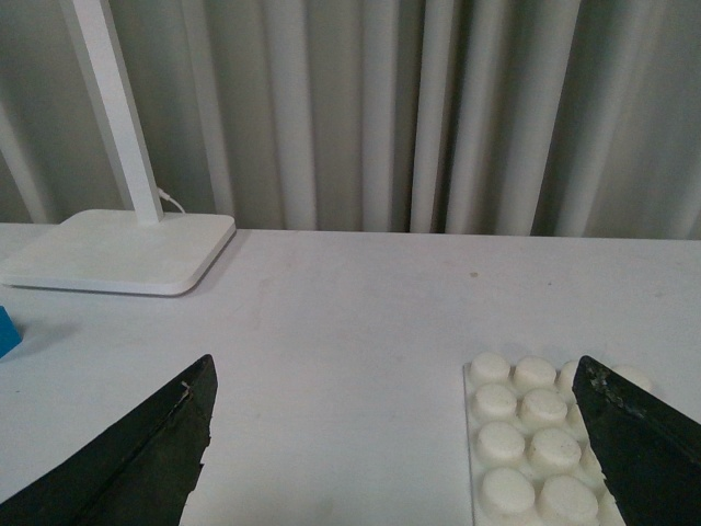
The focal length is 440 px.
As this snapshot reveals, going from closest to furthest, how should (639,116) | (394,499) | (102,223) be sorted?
(394,499) → (639,116) → (102,223)

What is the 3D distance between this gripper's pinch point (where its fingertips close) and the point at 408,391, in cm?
23.4

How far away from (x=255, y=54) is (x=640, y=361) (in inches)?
19.21

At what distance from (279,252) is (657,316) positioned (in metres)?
0.387

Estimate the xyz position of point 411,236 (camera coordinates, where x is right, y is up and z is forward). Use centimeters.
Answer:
(7.6, 4.0, 54.8)

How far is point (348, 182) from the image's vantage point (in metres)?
0.561

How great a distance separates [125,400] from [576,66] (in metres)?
0.549

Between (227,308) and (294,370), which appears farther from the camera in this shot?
(227,308)

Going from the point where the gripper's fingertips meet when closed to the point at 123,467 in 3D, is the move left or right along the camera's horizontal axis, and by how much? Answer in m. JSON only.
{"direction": "left", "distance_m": 0.043}

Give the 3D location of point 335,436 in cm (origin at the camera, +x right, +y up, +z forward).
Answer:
(-1.0, -11.1, 28.7)

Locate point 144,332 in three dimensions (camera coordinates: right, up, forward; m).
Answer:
(-0.180, -0.056, 0.377)

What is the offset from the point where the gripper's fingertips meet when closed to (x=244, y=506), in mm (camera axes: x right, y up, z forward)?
(-68, -112, 144)

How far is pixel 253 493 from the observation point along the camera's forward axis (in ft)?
0.826

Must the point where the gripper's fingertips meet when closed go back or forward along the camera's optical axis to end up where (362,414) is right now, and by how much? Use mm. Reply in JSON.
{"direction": "forward", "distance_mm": 202}

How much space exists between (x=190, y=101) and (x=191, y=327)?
30.1 centimetres

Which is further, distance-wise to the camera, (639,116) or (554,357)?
(639,116)

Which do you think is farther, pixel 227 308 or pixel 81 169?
pixel 81 169

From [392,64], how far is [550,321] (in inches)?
12.10

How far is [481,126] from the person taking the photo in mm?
491

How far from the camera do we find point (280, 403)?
31.1 cm

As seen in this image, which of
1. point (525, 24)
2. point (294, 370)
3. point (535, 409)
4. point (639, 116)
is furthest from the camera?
point (639, 116)

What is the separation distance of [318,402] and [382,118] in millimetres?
331

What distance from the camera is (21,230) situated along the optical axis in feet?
1.838

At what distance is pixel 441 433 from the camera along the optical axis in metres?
0.289

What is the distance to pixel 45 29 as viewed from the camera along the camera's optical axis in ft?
1.625

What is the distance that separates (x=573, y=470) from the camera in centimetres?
26.4

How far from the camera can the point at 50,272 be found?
43.7cm
